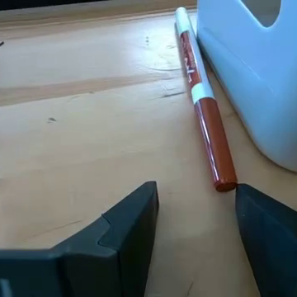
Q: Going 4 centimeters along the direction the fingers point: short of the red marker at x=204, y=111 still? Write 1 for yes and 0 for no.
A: 0
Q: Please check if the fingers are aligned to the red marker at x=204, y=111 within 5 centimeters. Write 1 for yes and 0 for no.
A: 1
